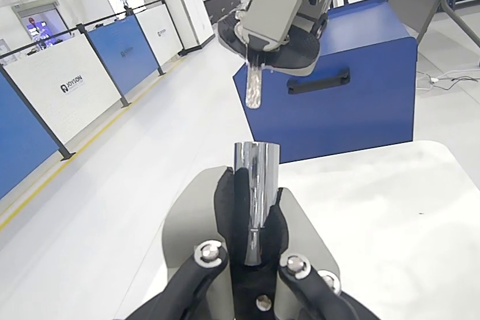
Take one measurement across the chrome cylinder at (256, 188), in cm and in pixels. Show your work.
Actual span ~ 5.1 cm
Edge pixels: (256, 142), (256, 264)
Span in the image = 264 - 142 = 122 px
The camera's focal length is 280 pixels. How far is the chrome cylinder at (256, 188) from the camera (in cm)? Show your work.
Distance = focal length * actual span / span in the image = 280 * 5.1 / 122 = 11.7 cm
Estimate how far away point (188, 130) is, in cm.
272.8
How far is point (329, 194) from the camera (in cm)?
57.1
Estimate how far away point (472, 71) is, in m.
2.017
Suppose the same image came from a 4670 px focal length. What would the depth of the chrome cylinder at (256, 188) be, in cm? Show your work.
Distance = focal length * actual span / span in the image = 4670 * 5.1 / 122 = 195.2 cm
